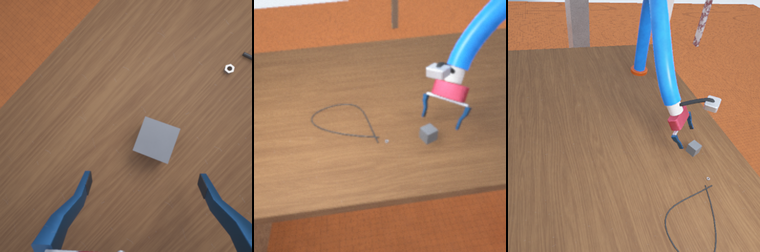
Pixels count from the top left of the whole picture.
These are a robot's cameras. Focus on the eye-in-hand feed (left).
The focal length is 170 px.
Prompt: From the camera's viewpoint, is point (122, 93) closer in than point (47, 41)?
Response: Yep.

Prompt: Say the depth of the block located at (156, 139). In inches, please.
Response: Maybe 6.8 inches.

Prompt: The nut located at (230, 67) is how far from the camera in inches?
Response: Looks like 8.1 inches.

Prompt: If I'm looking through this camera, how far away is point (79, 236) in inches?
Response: That's 8.3 inches.

